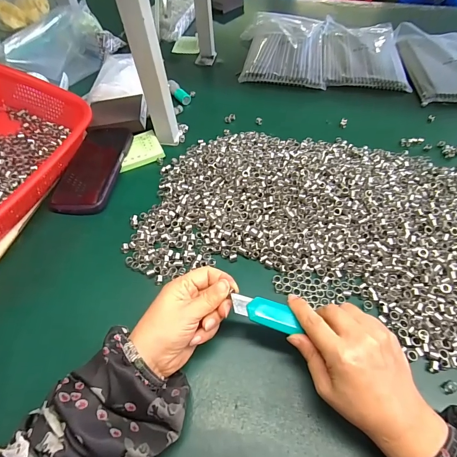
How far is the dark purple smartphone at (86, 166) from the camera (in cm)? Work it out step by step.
Edge pixels: (109, 127), (72, 215)
Actual size across the view ≈ 14.4 cm
Apparent size = sqrt((109 - 72)^2 + (215 - 127)^2) = 95 px
Focal length ≈ 300 px
Distance = focal length * actual size / apparent size = 300 * 14.4 / 95 = 45.5 cm
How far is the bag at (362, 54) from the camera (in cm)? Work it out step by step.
Edge pixels: (323, 74), (406, 74)
Actual size across the view ≈ 20.1 cm
Apparent size = 406 - 323 = 83 px
Distance = focal length * actual size / apparent size = 300 * 20.1 / 83 = 72.7 cm
